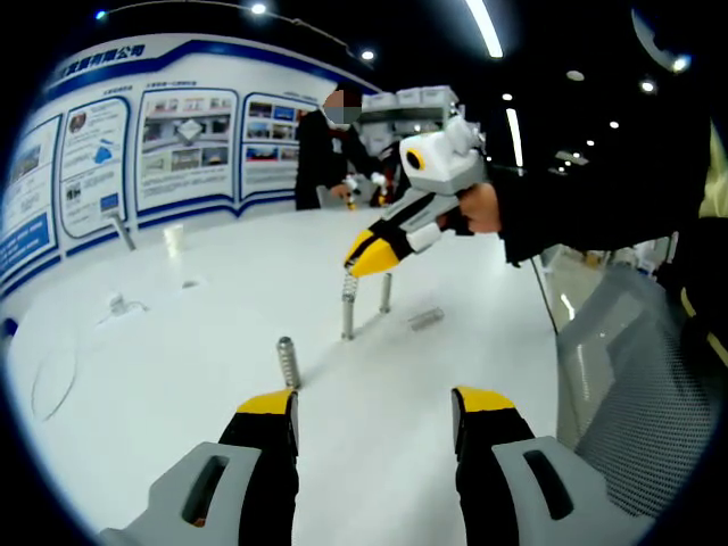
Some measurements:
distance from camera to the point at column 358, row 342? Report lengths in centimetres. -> 28.1
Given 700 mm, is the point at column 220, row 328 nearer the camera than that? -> yes
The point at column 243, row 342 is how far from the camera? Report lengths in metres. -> 0.259
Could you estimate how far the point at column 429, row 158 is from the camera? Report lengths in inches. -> 8.3
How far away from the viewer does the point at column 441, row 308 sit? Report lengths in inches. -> 14.4
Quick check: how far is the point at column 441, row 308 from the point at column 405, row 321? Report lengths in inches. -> 2.9
